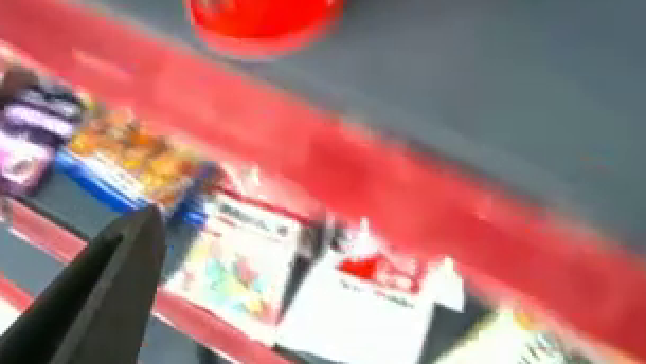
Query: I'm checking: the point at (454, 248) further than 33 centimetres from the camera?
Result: no
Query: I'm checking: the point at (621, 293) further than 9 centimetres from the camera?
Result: yes
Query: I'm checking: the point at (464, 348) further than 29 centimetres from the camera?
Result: yes
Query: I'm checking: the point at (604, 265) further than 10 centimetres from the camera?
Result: yes
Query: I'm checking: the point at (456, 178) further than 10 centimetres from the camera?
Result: yes
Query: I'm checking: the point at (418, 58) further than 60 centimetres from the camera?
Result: no
